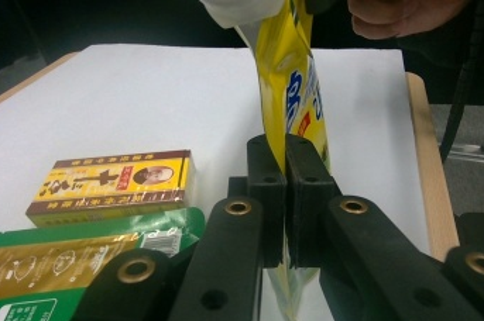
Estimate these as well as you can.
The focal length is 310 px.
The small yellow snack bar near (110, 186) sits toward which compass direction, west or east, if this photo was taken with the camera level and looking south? East
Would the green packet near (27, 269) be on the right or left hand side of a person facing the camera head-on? Right
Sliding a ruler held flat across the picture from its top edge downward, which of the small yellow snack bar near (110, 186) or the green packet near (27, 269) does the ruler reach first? The small yellow snack bar
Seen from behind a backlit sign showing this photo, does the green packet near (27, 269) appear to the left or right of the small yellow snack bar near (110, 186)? Right
